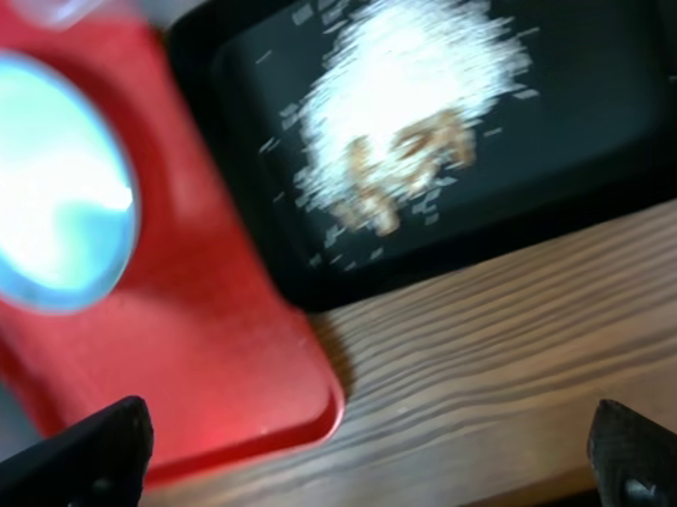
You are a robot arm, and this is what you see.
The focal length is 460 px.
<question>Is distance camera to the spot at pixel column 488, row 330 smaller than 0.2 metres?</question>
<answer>No</answer>
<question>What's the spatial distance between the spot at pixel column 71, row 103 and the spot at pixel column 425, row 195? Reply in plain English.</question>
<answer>In the real scene, the spot at pixel column 71, row 103 and the spot at pixel column 425, row 195 are separated by 0.247 metres, point to point.</answer>
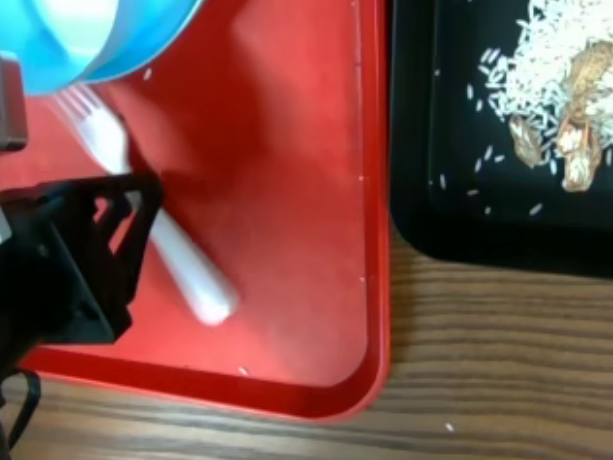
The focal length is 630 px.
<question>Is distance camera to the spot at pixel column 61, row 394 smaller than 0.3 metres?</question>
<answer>No</answer>
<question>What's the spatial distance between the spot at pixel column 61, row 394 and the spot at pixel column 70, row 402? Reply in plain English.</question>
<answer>In the real scene, the spot at pixel column 61, row 394 and the spot at pixel column 70, row 402 are separated by 0.009 metres, point to point.</answer>
